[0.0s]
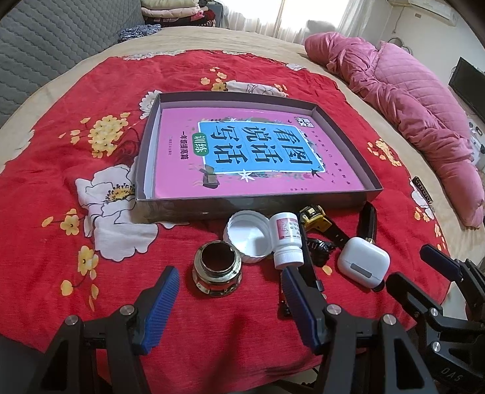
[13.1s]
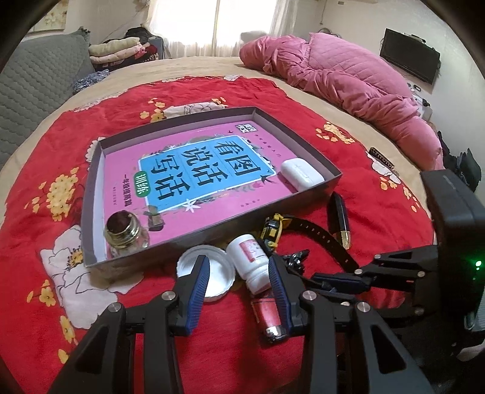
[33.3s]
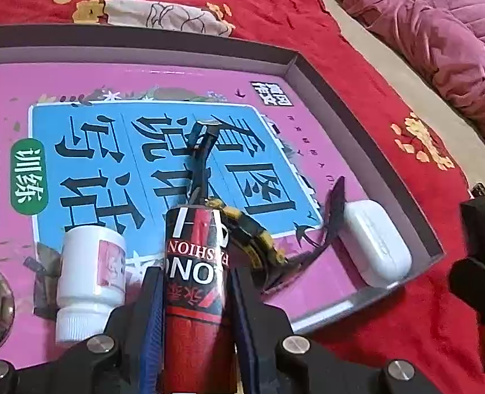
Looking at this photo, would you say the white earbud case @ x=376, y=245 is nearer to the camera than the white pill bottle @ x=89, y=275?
Nope
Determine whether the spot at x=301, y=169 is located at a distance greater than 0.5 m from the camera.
Nope
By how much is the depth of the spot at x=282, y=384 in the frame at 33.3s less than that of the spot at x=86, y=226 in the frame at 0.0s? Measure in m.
0.083 m
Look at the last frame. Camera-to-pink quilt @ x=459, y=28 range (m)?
0.615 m
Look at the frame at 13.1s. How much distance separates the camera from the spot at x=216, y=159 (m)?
0.250 m
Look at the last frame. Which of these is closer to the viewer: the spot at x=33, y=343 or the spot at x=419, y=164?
The spot at x=33, y=343
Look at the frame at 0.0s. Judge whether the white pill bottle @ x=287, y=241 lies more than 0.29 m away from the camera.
Nope
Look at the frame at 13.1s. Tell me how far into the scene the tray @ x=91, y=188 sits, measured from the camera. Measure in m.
0.172 m
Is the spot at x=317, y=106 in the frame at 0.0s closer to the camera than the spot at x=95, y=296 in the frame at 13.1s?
Nope
